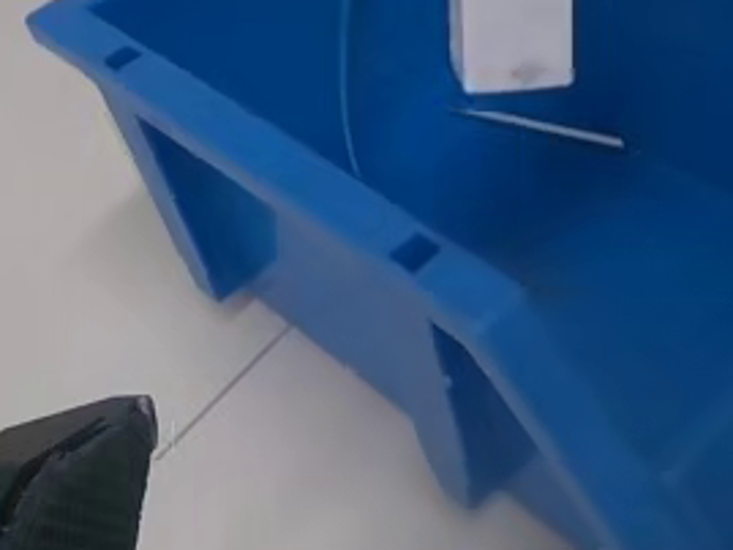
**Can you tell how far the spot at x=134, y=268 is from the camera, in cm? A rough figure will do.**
Its depth is about 31 centimetres.

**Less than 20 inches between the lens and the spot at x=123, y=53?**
Yes

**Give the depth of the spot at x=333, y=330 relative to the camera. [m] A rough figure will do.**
0.26 metres or so.

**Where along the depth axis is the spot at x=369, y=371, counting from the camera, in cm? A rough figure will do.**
That's 26 centimetres.

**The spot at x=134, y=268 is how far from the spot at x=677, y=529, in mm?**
It comes to 185 millimetres.

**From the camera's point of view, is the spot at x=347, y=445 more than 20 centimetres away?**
Yes

